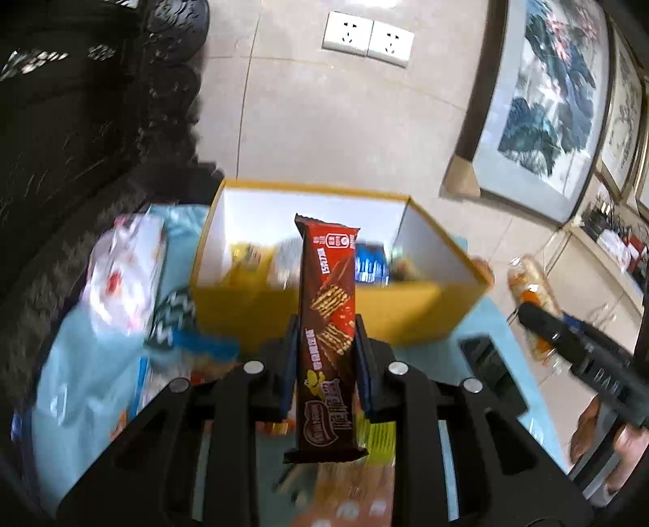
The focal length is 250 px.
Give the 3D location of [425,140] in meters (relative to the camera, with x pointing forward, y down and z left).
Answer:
(0.474, -0.259, -0.224)

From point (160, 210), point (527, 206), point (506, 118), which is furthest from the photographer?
point (527, 206)

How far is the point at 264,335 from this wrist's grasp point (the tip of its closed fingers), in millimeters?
110

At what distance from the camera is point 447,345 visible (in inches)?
12.61

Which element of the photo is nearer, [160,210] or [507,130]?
[160,210]

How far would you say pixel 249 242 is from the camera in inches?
16.18

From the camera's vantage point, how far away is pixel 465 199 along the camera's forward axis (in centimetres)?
57.1

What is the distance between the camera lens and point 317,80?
1.262ft

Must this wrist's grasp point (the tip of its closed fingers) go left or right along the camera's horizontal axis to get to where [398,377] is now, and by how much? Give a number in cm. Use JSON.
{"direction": "right", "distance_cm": 2.4}

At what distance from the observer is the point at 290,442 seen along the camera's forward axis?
0.620 ft

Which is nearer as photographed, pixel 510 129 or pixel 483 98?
pixel 483 98

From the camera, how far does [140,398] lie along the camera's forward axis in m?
0.169

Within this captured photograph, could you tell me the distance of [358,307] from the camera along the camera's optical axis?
0.217 m

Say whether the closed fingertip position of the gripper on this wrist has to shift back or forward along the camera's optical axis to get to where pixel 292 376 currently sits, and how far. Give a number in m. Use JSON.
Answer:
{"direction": "back", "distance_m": 0.049}

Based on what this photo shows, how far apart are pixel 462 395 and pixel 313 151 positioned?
19.51 inches

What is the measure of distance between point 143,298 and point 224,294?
160 mm

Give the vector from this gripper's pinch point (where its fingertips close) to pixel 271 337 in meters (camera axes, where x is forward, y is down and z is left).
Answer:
(0.092, 0.040, 0.049)

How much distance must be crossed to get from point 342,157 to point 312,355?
46.8 centimetres

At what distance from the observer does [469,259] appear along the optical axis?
0.959ft

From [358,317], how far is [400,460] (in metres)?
0.070

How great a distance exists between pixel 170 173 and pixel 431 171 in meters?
0.555

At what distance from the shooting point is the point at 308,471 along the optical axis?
16.8 cm

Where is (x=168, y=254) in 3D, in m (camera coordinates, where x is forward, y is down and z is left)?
(0.349, -0.006, 0.252)

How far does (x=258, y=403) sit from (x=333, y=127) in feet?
1.614

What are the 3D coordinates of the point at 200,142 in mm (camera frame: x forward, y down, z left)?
(431, -240, 256)

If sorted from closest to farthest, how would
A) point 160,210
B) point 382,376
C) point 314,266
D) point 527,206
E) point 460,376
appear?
point 382,376 < point 314,266 < point 460,376 < point 160,210 < point 527,206

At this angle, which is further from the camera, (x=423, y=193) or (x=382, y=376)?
(x=423, y=193)
